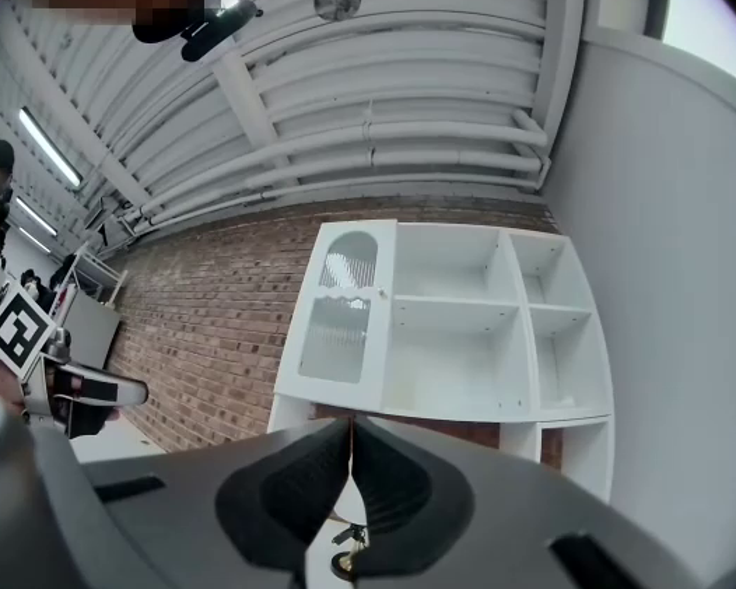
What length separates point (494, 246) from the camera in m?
0.802

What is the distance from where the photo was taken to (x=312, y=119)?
131.2cm

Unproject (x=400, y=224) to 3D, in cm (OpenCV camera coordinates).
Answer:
(12.6, -26.7, 79.6)

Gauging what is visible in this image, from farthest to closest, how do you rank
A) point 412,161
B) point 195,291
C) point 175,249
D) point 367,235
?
1. point 175,249
2. point 195,291
3. point 412,161
4. point 367,235

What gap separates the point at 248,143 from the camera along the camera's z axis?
4.715ft

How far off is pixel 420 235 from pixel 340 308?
0.441 metres

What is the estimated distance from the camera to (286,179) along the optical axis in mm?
1319

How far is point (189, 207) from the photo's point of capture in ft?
4.902

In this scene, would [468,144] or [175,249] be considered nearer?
[468,144]

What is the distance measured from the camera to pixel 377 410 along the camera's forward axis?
18.31 inches

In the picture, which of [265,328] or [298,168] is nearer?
[265,328]

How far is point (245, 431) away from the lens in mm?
756

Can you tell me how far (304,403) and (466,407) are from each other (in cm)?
58.9

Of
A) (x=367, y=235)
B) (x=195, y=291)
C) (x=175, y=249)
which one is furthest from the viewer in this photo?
(x=175, y=249)

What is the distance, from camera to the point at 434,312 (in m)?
0.679

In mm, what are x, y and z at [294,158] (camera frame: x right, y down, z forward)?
(-528, -1027, 1407)

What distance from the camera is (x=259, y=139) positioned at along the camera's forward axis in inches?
49.81

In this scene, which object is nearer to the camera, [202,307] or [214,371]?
[214,371]

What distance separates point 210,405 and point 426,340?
1.104m

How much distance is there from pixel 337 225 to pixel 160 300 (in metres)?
1.721

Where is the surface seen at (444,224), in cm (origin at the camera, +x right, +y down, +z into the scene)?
(28.8, -26.5, 77.4)

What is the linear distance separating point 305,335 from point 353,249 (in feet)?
1.125

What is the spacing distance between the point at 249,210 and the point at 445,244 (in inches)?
64.59
